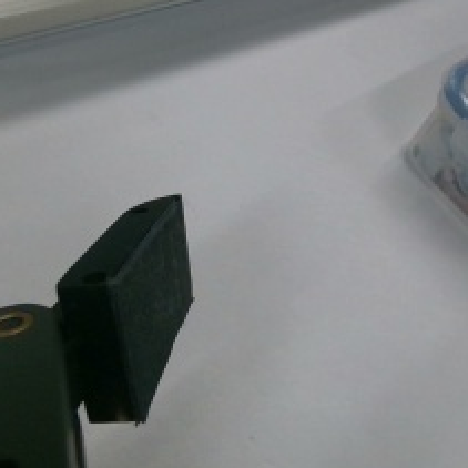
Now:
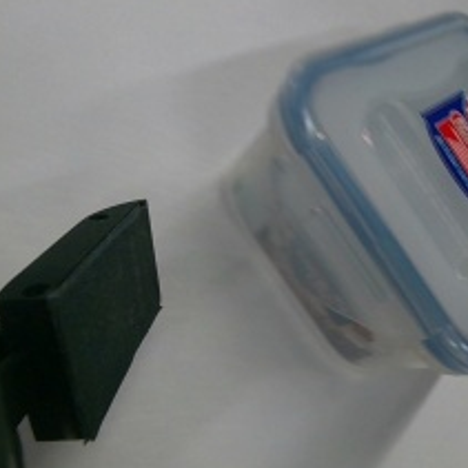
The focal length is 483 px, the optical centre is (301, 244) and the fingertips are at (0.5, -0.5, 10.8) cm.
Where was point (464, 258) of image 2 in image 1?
out of view
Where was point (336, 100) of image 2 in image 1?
out of view
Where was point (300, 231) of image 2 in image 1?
[466, 163]
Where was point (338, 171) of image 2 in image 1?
out of view
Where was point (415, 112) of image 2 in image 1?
out of view
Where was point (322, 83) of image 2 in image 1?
[467, 78]
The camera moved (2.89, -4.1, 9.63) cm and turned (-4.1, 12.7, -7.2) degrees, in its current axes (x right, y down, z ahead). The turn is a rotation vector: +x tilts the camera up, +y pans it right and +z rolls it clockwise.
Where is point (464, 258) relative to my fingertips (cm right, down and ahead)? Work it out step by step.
Same point in image 1: out of view, so can't triangulate
Depth ~ 12.5 cm
Right of the camera = (x - centre x) * depth / focal length = (464 - 301) * 12.5 / 483 = 4.2 cm
Down from the camera = (y - centre y) * depth / focal length = (258 - 244) * 12.5 / 483 = 0.4 cm
Offset = (right, down, depth) - fingertips = (4.2, 0.4, 12.5) - (0.5, -0.5, 10.8) = (3.7, 0.9, 1.7) cm
Between the fingers? maybe
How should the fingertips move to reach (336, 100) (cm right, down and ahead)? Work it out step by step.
Same point in image 1: out of view, so can't triangulate
Depth ~ 11.9 cm
Right of the camera = (x - centre x) * depth / focal length = (336 - 301) * 11.9 / 483 = 0.9 cm
Down from the camera = (y - centre y) * depth / focal length = (100 - 244) * 11.9 / 483 = -3.5 cm
Offset = (right, down, depth) - fingertips = (0.9, -3.5, 11.9) - (0.5, -0.5, 10.8) = (0.4, -3.0, 1.1) cm
Between the fingers? no
